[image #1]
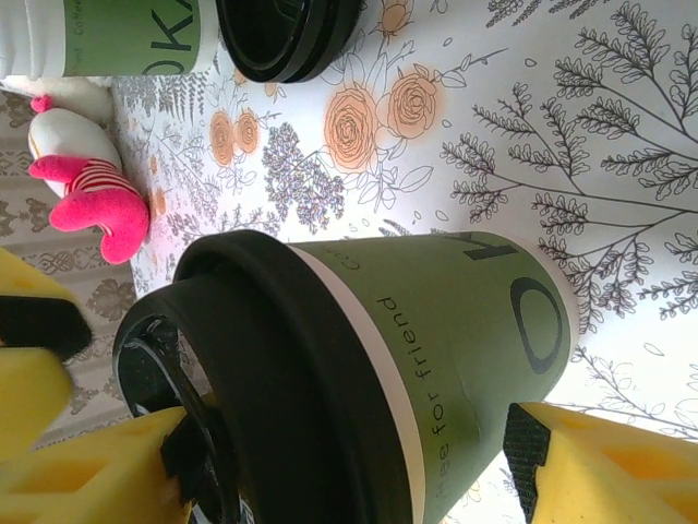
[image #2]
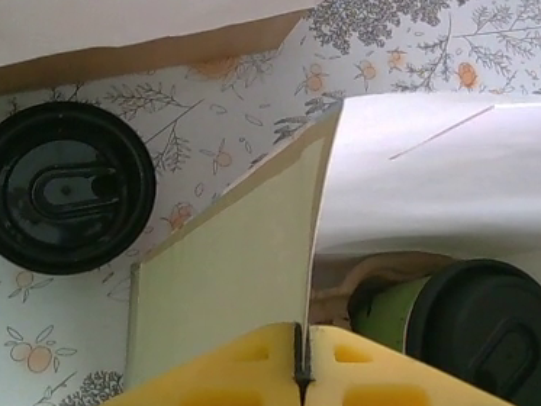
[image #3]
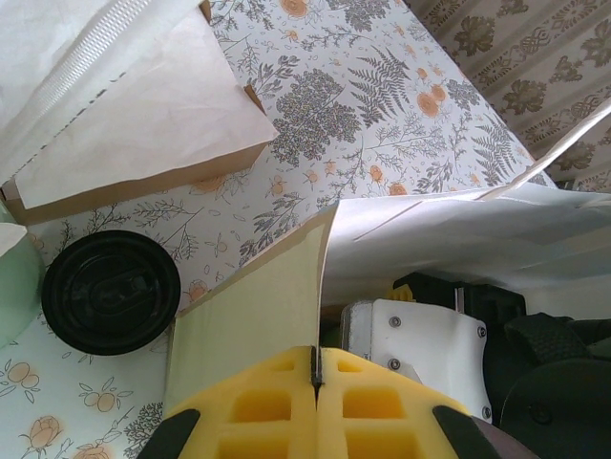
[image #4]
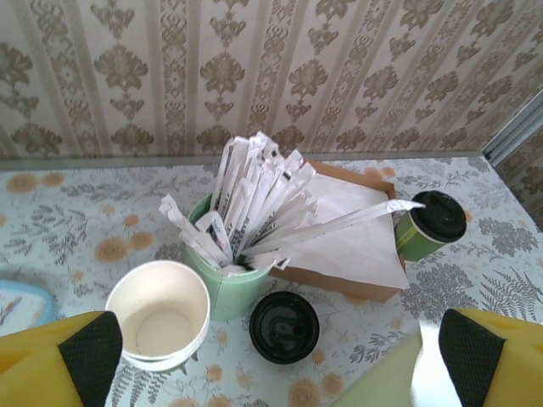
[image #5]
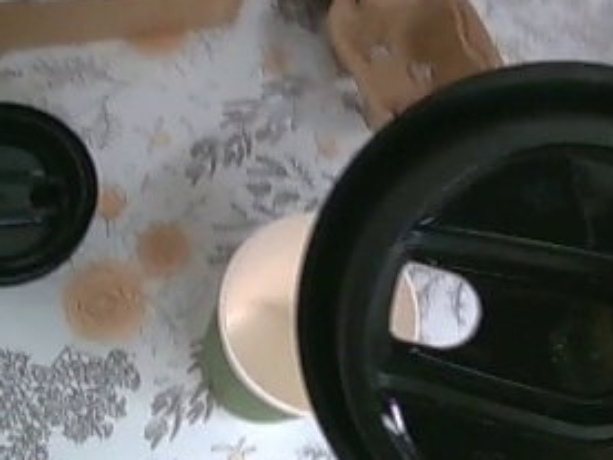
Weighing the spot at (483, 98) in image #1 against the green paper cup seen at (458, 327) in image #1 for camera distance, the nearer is the green paper cup seen at (458, 327) in image #1.
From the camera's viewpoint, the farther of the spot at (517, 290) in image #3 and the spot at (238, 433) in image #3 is the spot at (517, 290) in image #3.
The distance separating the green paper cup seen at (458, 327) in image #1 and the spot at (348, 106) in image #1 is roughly 147 millimetres.
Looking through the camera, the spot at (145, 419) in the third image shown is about 284 millimetres away.
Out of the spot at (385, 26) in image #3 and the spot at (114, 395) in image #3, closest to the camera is the spot at (114, 395) in image #3.
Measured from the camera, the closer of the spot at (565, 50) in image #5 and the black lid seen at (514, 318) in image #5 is the black lid seen at (514, 318) in image #5.
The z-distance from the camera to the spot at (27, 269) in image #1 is 113 millimetres.
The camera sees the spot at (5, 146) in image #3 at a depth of 98 millimetres.
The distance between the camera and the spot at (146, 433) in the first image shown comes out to 77 millimetres.
